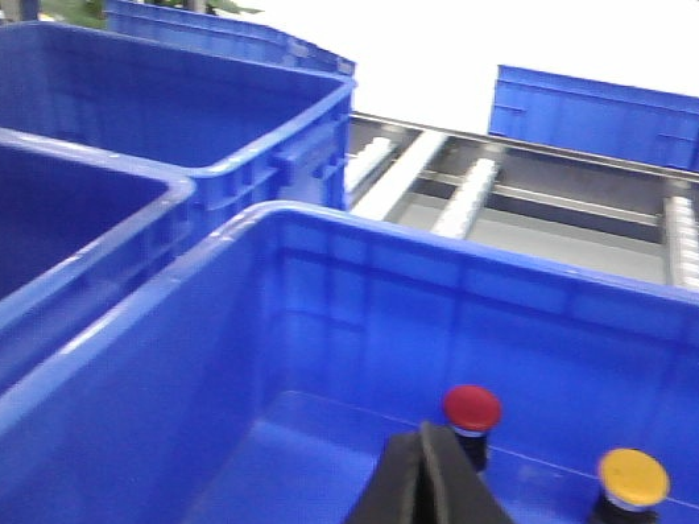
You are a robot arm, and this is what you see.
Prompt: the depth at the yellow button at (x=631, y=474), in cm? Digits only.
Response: 37.7

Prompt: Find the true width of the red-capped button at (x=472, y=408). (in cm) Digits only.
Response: 3.6

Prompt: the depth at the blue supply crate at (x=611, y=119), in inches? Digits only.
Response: 53.8

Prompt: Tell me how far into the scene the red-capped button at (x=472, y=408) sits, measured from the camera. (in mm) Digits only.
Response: 412

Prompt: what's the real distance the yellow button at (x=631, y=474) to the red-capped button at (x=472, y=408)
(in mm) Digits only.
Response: 100

